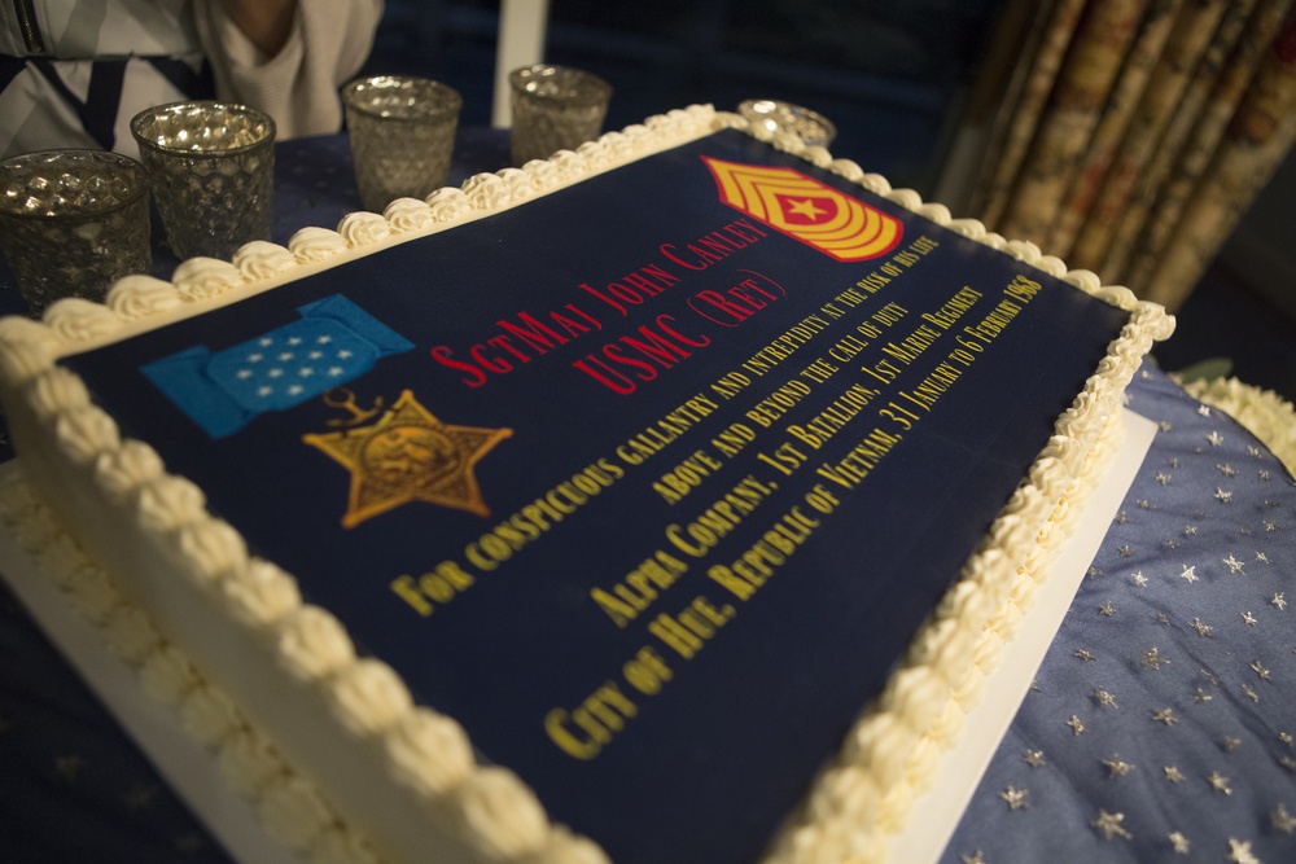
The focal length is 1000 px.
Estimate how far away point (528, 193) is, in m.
0.481
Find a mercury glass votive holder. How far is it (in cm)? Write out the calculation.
Location: (209, 174)
Opposite edges: (184, 102), (236, 250)
Apparent span = √((236 - 184)² + (250 - 102)²) = 157 px
True span ≈ 7.0 cm
Distance = focal length · true span / apparent span = 1000 · 7.0 / 157 = 44.6 cm
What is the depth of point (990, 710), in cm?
37.2
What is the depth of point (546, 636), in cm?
29.9
